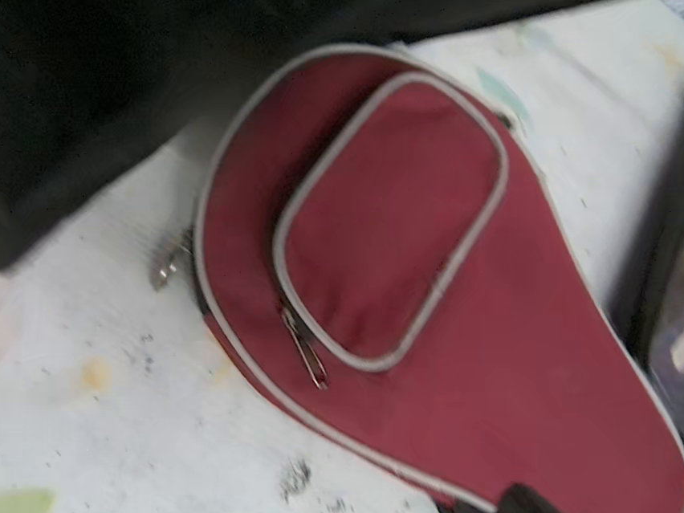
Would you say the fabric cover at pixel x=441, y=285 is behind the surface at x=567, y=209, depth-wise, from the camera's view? No.
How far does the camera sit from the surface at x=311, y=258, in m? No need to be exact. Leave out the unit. 0.25
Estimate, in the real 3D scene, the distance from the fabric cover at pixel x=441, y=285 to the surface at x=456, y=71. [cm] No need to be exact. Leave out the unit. 16
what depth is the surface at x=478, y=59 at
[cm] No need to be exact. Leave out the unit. 38
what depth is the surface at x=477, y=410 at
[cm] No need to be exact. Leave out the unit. 27
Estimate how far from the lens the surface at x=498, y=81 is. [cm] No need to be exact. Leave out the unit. 39
